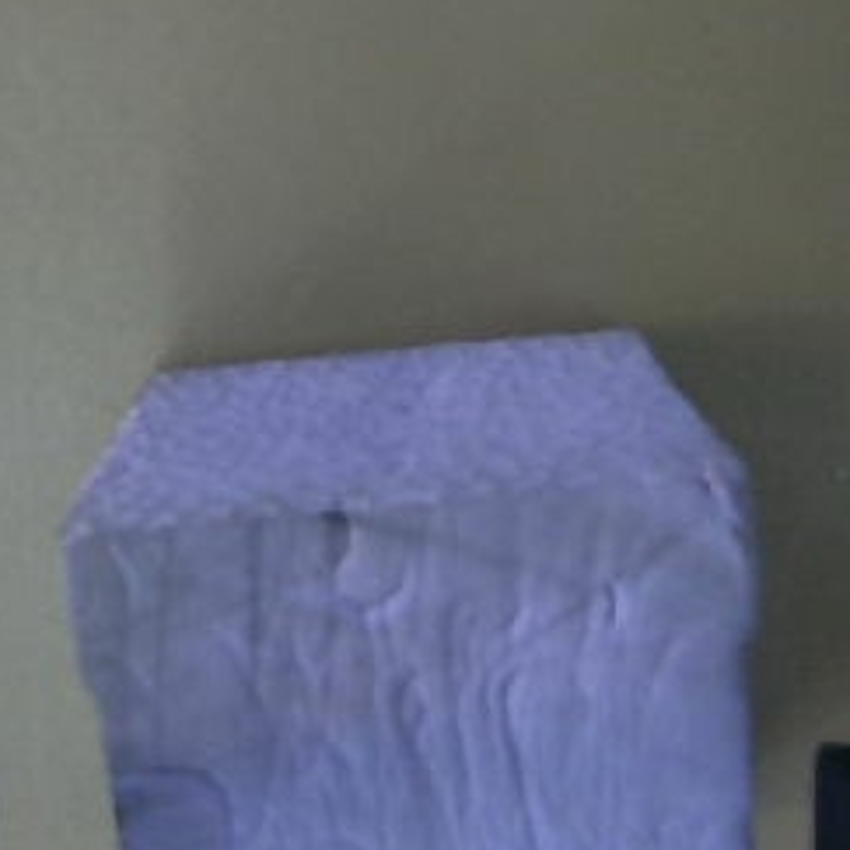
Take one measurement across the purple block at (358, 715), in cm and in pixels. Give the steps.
True span ≈ 5.3 cm
Opposite edges: (104, 735), (742, 687)
Span in the image = √((742 - 104)² + (735 - 687)²) = 640 px
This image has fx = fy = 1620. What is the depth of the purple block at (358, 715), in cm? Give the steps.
Depth = focal length × true span / span in the image = 1620 × 5.3 / 640 = 13.4 cm
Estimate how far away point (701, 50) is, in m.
0.182
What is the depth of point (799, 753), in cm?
19.5
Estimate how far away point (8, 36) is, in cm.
18.5
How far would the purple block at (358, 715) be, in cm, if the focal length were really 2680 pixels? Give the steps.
Depth = focal length × true span / span in the image = 2680 × 5.3 / 640 = 22.2 cm
